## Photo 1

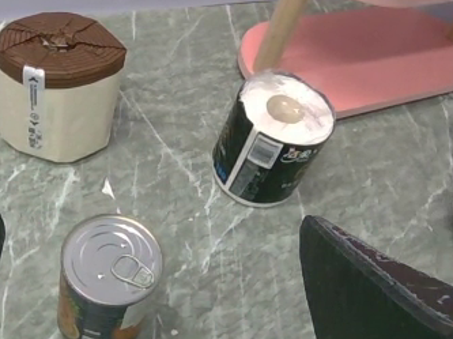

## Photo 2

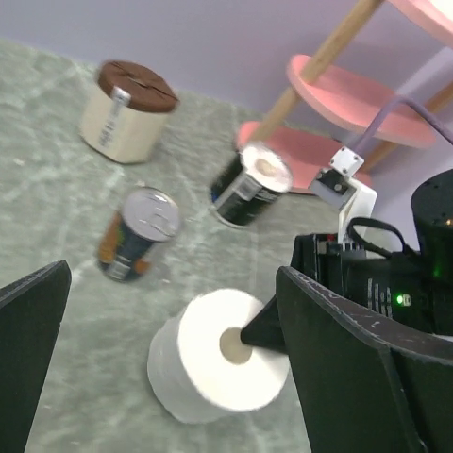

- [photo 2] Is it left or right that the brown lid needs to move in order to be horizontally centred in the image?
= right
